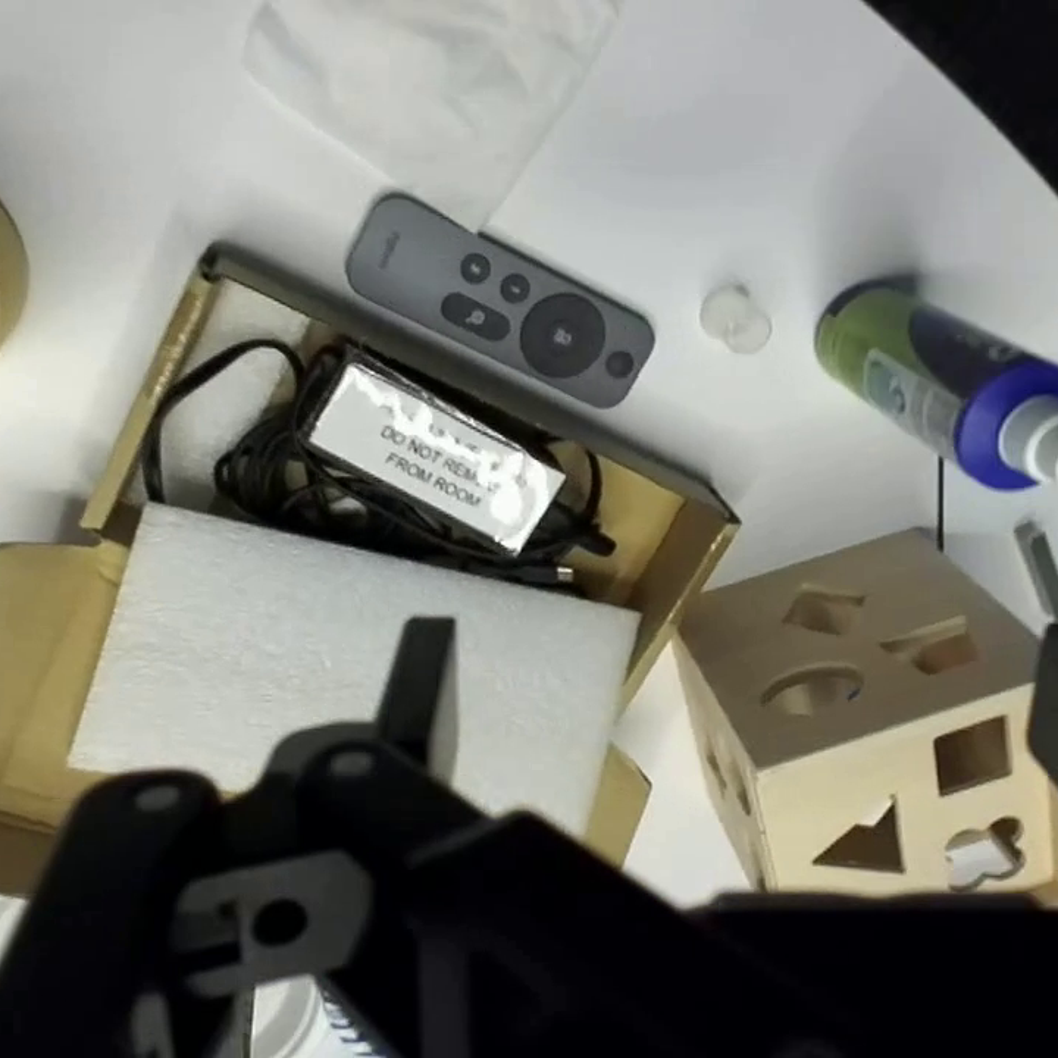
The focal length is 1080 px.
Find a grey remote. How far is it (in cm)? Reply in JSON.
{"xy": [429, 269], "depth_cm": 46.3}
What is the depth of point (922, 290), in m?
0.513
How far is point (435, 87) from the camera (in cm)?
43.4
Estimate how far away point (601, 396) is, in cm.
50.2
